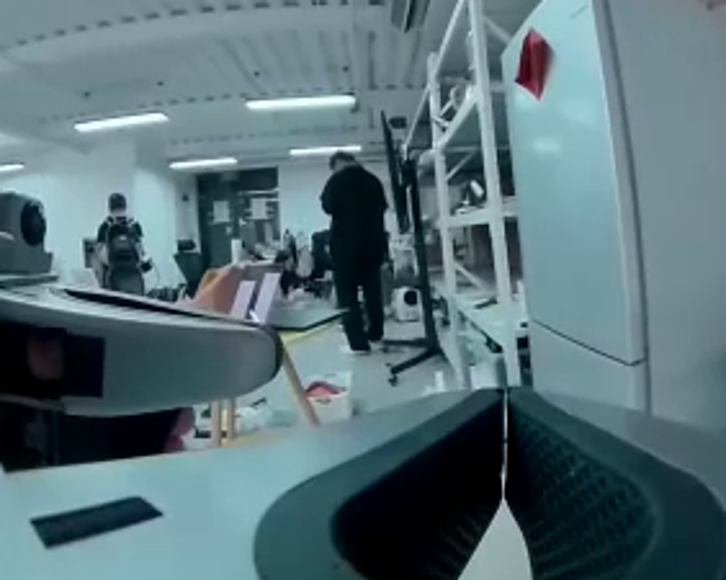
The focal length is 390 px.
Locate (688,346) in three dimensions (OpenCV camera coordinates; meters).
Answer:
(0.647, 0.155, 0.628)

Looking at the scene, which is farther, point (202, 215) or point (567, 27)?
point (202, 215)

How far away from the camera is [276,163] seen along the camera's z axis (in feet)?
13.831

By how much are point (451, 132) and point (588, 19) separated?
1.081 m

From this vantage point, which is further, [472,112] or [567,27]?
[472,112]

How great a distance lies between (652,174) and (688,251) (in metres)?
0.188

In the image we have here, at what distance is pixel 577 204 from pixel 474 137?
3.615 ft

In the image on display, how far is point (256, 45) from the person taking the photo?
318.2 centimetres

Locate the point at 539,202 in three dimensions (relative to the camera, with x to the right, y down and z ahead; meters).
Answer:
(0.443, -0.216, 0.906)

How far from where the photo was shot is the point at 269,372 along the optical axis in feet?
0.535

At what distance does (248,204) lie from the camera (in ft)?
14.429

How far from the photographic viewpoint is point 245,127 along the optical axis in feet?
13.584

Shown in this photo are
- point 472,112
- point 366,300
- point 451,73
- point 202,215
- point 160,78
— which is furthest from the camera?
point 202,215

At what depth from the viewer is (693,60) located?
535mm

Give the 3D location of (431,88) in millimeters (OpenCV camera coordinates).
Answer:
(329, -1106, 1966)

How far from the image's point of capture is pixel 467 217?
1490mm

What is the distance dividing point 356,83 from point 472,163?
2353 mm

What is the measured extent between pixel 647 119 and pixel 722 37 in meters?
0.390

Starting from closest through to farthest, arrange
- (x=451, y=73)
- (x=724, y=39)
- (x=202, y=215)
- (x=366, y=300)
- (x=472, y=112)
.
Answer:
(x=724, y=39), (x=472, y=112), (x=451, y=73), (x=366, y=300), (x=202, y=215)

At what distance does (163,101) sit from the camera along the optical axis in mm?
4181

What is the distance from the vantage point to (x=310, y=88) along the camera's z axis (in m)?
3.976

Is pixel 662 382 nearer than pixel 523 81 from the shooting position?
Yes

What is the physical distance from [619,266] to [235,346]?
2.272 ft
